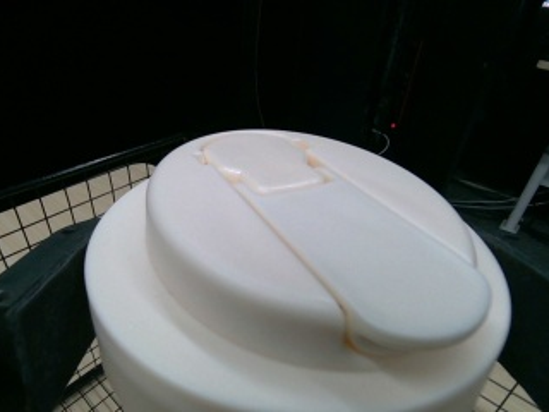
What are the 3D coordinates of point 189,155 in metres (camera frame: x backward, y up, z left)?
(-0.085, 0.012, 0.020)

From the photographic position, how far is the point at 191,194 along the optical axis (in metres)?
0.073

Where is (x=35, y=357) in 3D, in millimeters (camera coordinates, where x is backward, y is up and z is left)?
(-60, -26, 41)

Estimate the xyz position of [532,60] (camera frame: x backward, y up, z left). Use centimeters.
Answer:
(-141.6, 52.3, -92.5)

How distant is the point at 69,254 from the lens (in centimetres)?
7.1

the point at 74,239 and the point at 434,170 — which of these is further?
the point at 434,170

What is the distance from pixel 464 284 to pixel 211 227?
4.3cm

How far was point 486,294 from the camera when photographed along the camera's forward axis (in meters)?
0.064

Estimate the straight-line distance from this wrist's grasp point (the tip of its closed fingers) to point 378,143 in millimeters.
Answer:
1755

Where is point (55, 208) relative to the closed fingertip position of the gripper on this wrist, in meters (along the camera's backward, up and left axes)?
(-0.321, 0.003, 0.266)

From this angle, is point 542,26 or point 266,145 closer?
point 266,145

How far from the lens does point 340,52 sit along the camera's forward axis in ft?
4.502

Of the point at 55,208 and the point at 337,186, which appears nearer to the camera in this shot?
the point at 337,186

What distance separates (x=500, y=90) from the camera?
4.823 feet

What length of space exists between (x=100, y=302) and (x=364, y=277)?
45 mm

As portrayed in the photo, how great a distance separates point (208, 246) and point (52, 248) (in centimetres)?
3.6

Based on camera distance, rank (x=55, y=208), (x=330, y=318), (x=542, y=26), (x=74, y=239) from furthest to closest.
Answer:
(x=542, y=26) → (x=55, y=208) → (x=74, y=239) → (x=330, y=318)

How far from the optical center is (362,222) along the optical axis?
7.3 cm

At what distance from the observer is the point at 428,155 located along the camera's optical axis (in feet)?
5.147

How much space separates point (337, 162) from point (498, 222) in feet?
6.440

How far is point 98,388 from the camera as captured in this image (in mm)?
253

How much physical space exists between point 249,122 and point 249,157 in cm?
142.9

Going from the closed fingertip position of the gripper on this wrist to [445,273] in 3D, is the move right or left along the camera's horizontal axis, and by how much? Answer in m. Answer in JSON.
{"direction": "right", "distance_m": 0.029}

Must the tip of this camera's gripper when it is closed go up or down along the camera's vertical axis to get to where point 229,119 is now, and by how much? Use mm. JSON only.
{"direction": "up", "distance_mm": 345}

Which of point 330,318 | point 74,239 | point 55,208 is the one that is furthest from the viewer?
point 55,208

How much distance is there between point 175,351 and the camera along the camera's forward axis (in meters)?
0.056
